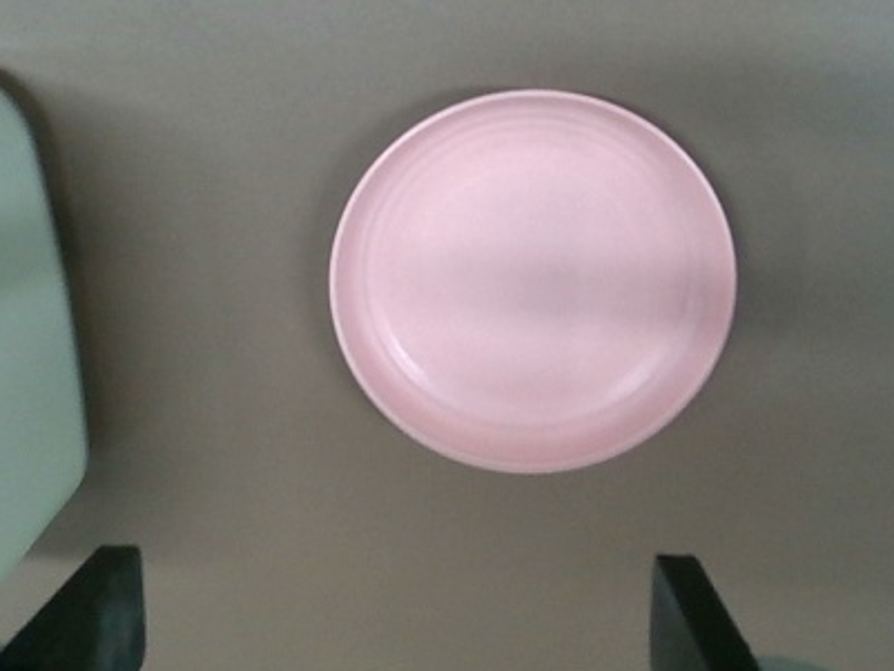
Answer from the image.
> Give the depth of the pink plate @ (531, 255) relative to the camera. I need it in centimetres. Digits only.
44.2
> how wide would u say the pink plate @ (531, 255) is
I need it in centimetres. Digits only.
20.0
